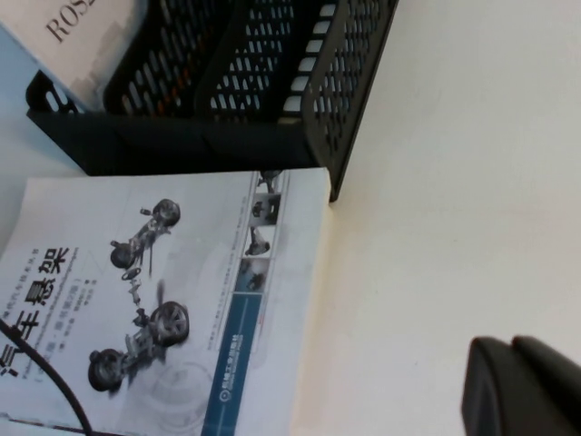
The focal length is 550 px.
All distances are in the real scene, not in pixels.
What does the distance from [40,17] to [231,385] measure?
11.77 inches

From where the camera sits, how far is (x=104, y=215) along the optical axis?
16.39 inches

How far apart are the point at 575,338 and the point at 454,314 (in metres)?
0.07

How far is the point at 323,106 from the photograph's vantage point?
38.5 centimetres

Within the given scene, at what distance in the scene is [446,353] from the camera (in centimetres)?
34.9

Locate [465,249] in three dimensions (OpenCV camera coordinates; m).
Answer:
(0.121, 0.014, 0.379)

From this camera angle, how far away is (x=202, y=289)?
0.37 m

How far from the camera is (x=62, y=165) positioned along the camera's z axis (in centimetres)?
50.0

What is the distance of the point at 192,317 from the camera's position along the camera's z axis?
359mm

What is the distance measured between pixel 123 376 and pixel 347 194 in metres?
0.21

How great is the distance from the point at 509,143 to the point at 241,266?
0.22 m

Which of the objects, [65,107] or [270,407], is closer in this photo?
[270,407]

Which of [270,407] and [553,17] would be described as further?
[553,17]

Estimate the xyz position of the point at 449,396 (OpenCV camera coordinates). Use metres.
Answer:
(0.098, 0.101, 0.336)

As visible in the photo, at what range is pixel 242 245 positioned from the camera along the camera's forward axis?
377mm

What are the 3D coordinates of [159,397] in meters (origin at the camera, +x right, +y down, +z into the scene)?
(-0.079, 0.103, 0.341)

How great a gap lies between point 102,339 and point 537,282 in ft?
0.94

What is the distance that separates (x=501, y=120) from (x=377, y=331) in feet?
0.63

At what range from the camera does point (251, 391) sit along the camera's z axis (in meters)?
0.33

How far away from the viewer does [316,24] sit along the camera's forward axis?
1.742 ft
